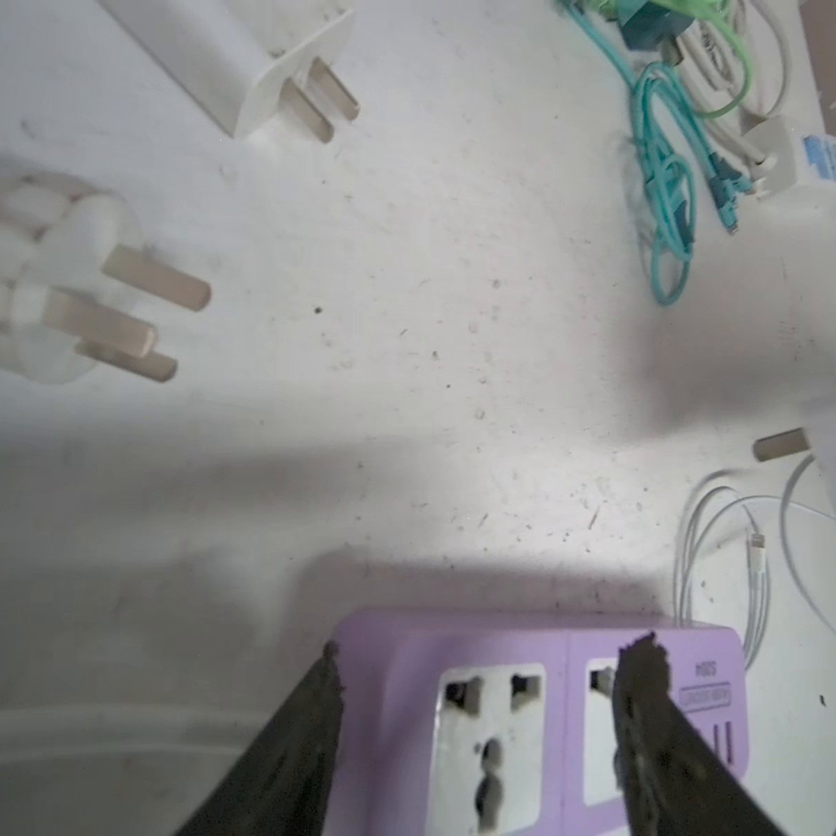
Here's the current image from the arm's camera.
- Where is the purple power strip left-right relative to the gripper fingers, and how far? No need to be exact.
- 13 mm to the left.
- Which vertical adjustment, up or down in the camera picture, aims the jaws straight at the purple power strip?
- Down.
